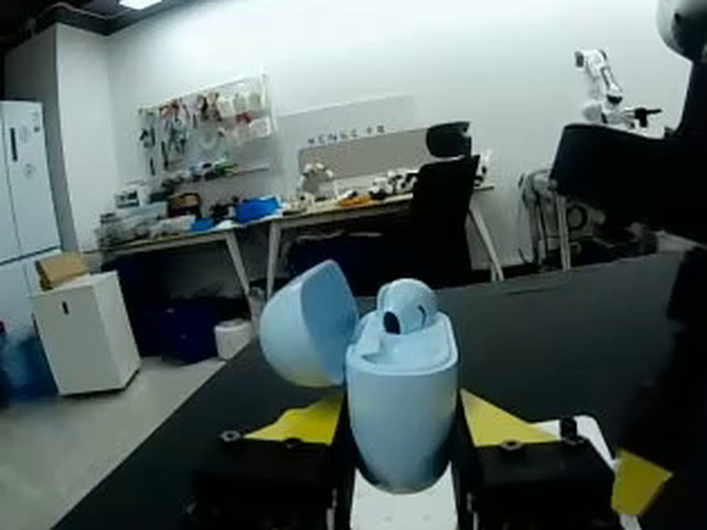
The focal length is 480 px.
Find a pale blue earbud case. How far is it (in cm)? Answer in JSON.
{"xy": [400, 405], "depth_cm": 8.8}
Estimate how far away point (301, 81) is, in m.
3.083
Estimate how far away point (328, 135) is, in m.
3.087
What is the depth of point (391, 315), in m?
0.107
